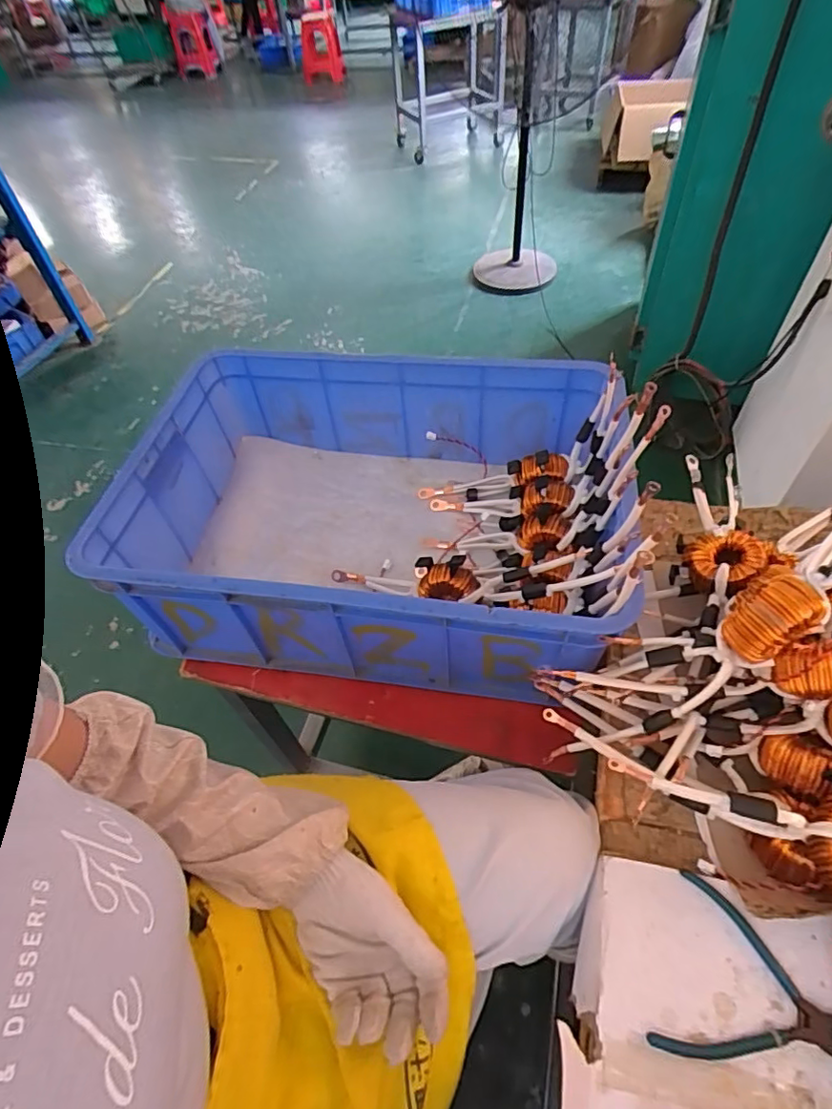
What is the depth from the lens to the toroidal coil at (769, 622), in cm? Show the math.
Opposite edges: (722, 644), (816, 587)
True size parallel to the image plane ≈ 9.8 cm
Apparent size = √((816 − 722)² + (644 − 587)²) = 110 px
Focal length ≈ 550 px
Depth = focal length × true size / apparent size = 550 × 9.8 / 110 = 49.0 cm
